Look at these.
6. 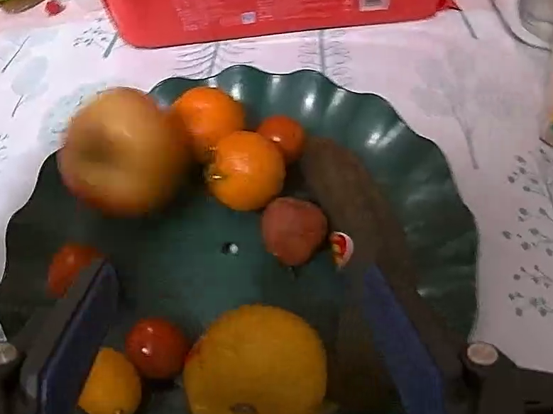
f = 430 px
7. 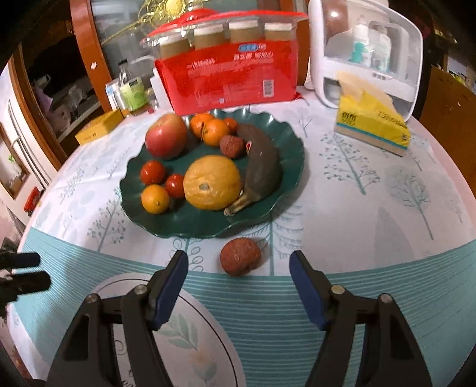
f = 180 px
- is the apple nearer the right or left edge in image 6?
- Left
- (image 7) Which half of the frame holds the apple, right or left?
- Left
